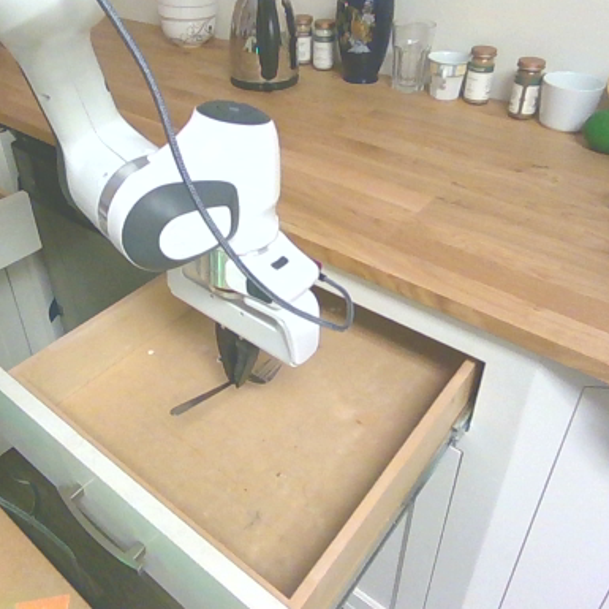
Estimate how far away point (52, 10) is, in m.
0.39
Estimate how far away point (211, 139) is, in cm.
53.4
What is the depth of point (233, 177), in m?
0.55
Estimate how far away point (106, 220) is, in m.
0.53
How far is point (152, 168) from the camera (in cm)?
52.4
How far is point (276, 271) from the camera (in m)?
0.60
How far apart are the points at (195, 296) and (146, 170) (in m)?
0.22
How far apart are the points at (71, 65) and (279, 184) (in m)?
0.21
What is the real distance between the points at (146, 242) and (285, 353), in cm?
20.6
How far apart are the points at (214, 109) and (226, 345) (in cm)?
29.1
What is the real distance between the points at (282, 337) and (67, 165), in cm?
26.9
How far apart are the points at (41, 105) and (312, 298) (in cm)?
31.2
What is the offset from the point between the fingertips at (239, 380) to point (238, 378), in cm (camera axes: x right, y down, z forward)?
-0.1, -0.7, -2.0
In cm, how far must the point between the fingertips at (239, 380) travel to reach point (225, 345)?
5.9
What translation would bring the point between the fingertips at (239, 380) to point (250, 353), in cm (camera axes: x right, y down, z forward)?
1.4, -4.1, -4.2
